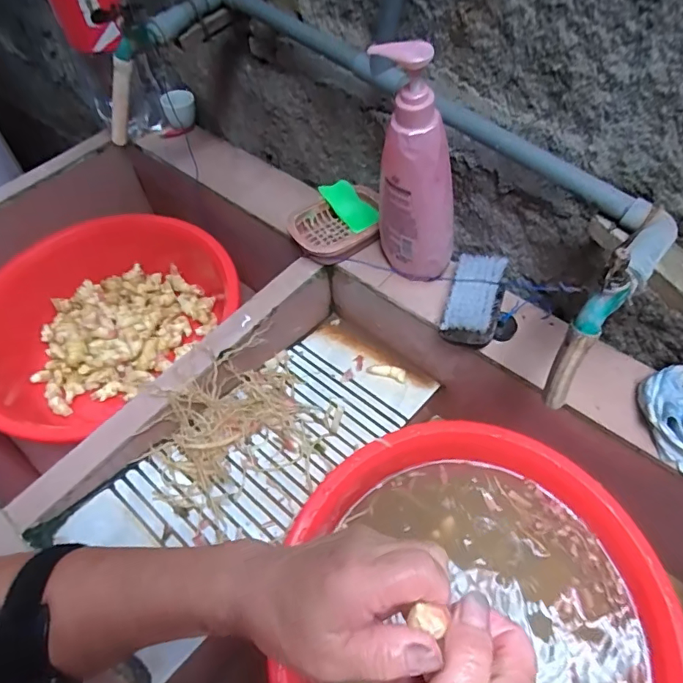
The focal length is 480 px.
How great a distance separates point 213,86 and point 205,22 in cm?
18.5

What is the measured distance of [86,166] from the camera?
0.86m

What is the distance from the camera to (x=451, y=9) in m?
0.47

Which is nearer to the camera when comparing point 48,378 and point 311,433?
point 311,433

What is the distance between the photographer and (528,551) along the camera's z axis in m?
0.53

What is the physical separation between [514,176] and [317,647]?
476mm

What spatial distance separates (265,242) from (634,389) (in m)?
0.53

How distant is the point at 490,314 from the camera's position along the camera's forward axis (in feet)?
1.77

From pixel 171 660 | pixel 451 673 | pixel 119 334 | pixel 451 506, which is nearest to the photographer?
pixel 451 673

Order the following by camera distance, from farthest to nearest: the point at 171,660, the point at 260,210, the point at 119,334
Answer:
the point at 119,334 → the point at 260,210 → the point at 171,660

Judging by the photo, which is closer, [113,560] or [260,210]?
[113,560]

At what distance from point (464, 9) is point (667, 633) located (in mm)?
632

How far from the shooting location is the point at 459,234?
24.68 inches

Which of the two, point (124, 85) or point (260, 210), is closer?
point (124, 85)

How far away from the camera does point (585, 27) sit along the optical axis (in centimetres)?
39.5

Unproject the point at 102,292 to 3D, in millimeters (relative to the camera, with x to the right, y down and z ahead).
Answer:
(-441, -91, 886)

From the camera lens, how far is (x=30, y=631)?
26.5cm

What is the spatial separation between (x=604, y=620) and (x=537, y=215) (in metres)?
0.43

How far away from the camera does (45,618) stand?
0.27m

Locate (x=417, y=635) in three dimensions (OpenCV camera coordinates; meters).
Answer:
(0.036, 0.139, 0.227)

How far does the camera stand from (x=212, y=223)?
81.2 centimetres

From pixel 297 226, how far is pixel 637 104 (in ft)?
1.33

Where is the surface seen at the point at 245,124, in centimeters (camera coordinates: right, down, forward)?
(-16.0, -36.1, 80.0)
